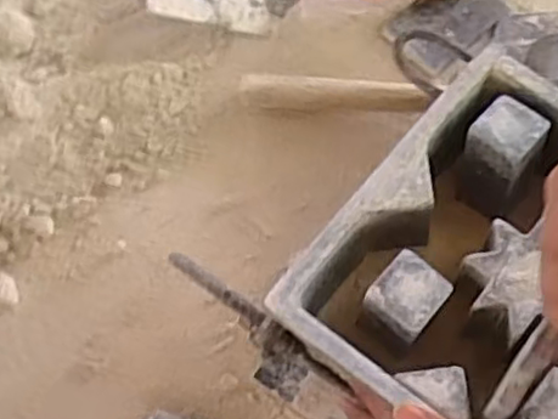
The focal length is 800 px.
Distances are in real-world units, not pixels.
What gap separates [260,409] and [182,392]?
6.0 cm

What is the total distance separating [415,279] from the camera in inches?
18.31

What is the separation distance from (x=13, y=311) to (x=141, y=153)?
15.5 cm

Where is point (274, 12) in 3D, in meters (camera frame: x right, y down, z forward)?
(-0.002, -0.168, 0.712)

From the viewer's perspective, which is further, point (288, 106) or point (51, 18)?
point (51, 18)

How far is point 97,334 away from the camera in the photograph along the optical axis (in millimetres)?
621

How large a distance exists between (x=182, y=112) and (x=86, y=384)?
23.0 centimetres

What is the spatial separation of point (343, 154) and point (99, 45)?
0.23m

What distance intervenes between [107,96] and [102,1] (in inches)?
4.39

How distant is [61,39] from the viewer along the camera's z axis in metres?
0.73

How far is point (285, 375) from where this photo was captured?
0.57 meters

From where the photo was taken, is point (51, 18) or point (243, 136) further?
point (51, 18)

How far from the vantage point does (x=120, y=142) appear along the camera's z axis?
2.222 ft

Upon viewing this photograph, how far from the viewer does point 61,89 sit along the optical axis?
0.68 metres

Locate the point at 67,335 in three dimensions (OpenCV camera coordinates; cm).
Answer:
(-15.5, 9.5, 62.4)

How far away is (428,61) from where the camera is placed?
2.180 feet

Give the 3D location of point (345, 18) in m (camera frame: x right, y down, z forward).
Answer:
(0.059, -0.164, 0.706)

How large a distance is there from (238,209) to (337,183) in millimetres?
80

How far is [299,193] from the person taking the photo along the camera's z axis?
0.64m

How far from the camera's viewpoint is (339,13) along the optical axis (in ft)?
2.32
